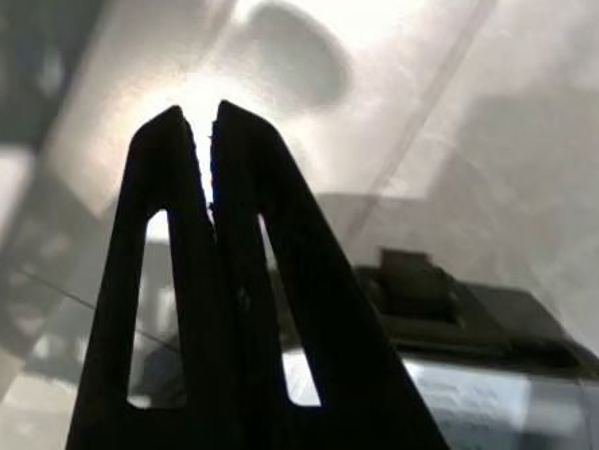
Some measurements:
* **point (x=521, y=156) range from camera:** 909 millimetres
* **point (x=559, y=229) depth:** 927 millimetres
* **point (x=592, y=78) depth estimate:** 888 millimetres
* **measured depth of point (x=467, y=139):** 908 millimetres
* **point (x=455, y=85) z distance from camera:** 895 millimetres
